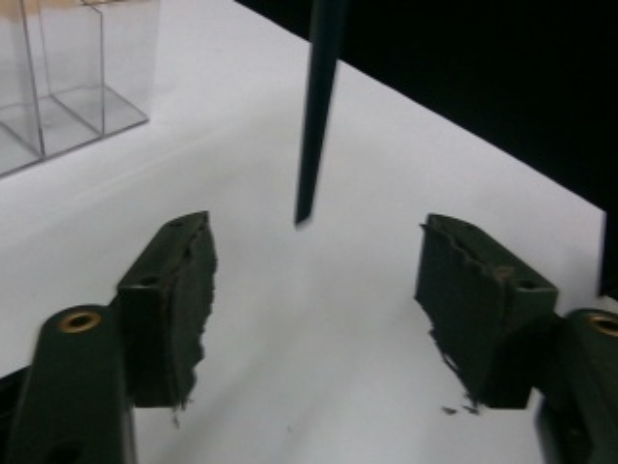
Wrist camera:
Input: How far into the scene is the spot at pixel 39,174, counting from the camera? Use a full sentence.
Output: The camera is separated from the spot at pixel 39,174 by 22.9 centimeters.
Input: From the camera, how far is the spot at pixel 481,165? Use a full sentence.
Output: The distance between the camera and the spot at pixel 481,165 comes out to 41.1 centimeters.
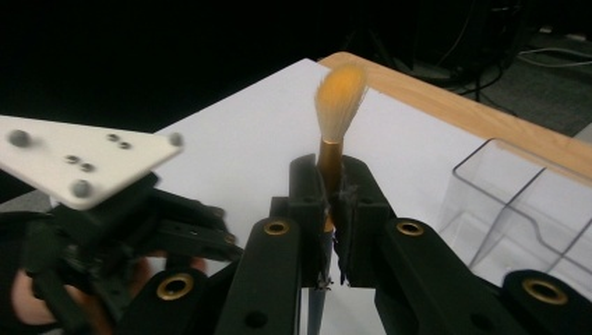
Input: How far into the scene is the brush at 334,150, counting from the camera? Use a full sentence.
Output: The camera is separated from the brush at 334,150 by 9.4 centimeters.
Input: From the camera, how far is the spot at pixel 191,233? Use a full sentence.
Output: The distance between the camera and the spot at pixel 191,233 comes out to 19.0 centimeters.
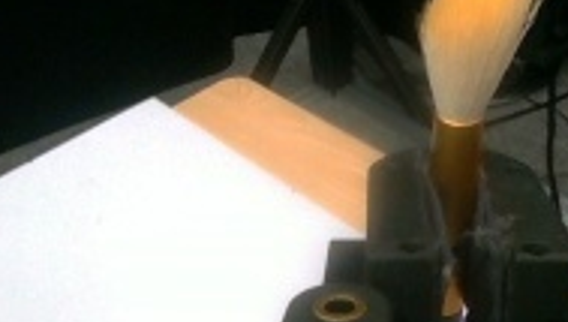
Input: How far into the scene is the spot at pixel 371,136, counting from the camera? Use a full sentence.
Output: The camera is separated from the spot at pixel 371,136 by 158.5 centimeters.
Input: From the camera, how far is the makeup brush at 473,61? Use a full sentence.
Output: The distance between the camera and the makeup brush at 473,61 comes out to 8.7 centimeters.
